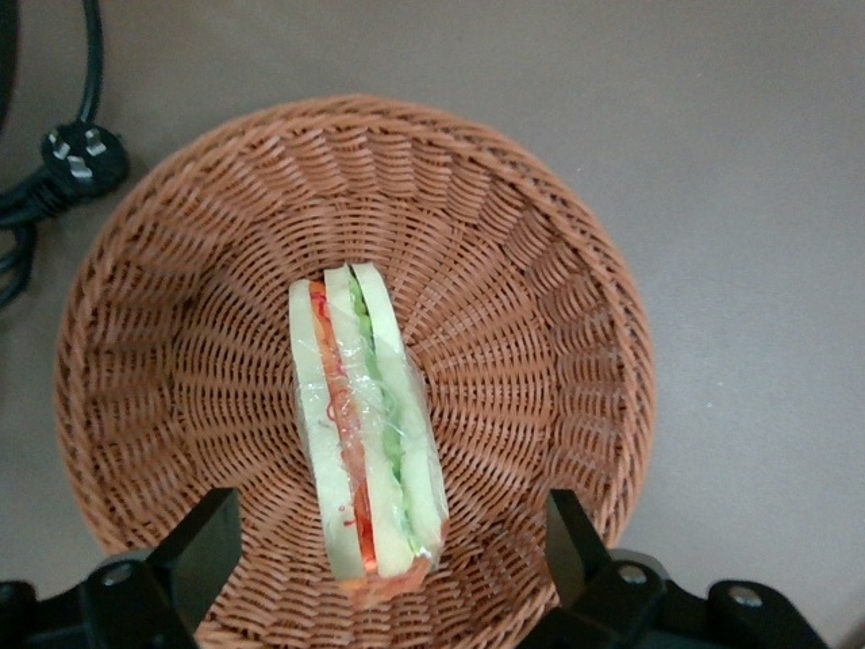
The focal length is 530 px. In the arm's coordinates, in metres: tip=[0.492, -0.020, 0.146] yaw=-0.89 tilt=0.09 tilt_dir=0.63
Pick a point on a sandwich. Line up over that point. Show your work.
Sandwich: at (365, 429)
Spot straight below the gripper: (404, 453)
Error right in the image ≈ -0.017 m
Error up in the image ≈ 0.008 m
Image right, in the arm's axes = (cos(yaw), sin(yaw)) = (cos(-0.89), sin(-0.89)) = (0.629, -0.777)
Image up, in the arm's axes = (-sin(yaw), cos(yaw)) = (0.777, 0.629)
Move = error right · image right + error up · image up = -0.017 · (0.629, -0.777) + 0.008 · (0.777, 0.629) = (-0.004, 0.018) m
Goal = tip + move = (0.492, -0.020) + (-0.004, 0.018) = (0.488, -0.002) m
Distance to move = √((-0.004)² + 0.018²) = 0.018 m
Already lined up (within 0.02 m)? 0.018 < 0.02, so yes
